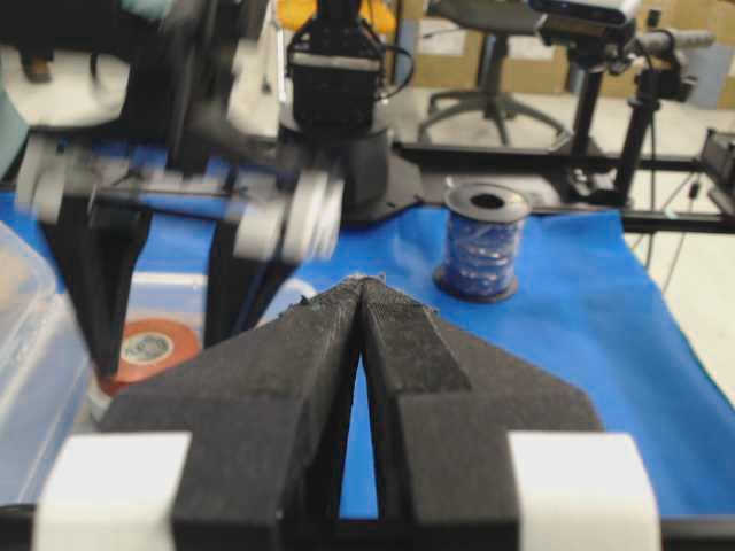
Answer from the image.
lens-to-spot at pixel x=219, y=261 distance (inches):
11.1
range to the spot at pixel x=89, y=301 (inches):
11.3
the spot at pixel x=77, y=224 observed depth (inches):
10.8
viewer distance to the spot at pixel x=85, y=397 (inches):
17.3
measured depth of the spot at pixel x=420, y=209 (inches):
26.3
